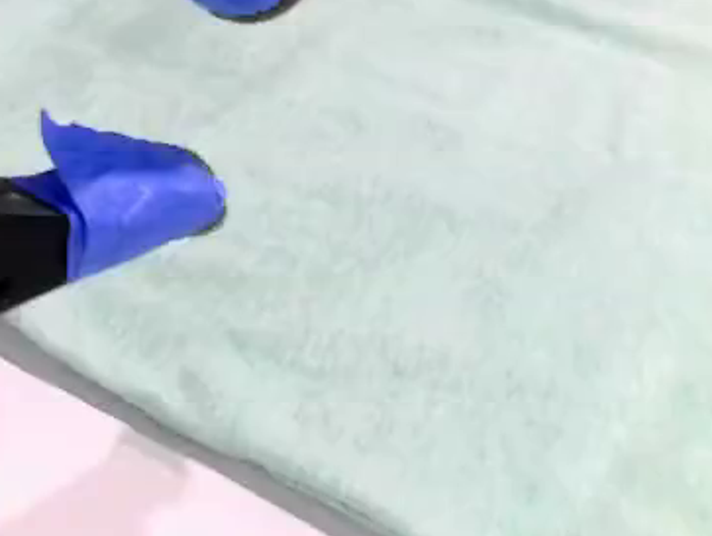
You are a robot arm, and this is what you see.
Input: Between pixel (412, 374) and the cloth seen at (510, 254), which is nearer the lens?
Output: pixel (412, 374)
